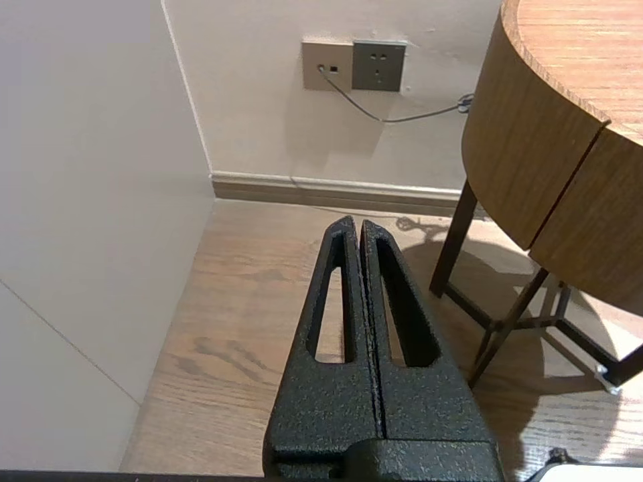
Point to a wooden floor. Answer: (254, 282)
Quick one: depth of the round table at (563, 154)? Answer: 13.3 inches.
